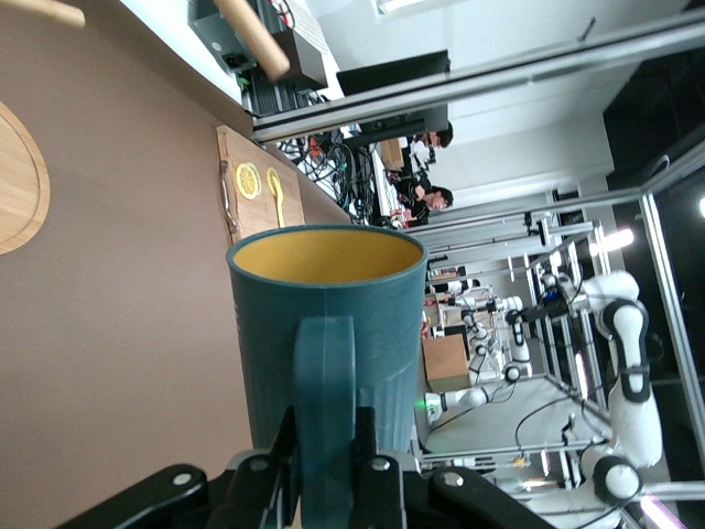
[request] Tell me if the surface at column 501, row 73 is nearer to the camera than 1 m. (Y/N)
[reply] Y
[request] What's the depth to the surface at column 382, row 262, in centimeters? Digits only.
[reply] 18.6
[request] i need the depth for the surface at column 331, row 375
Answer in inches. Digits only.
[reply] 4.7
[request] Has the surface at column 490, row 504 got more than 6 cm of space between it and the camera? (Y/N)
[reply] Y
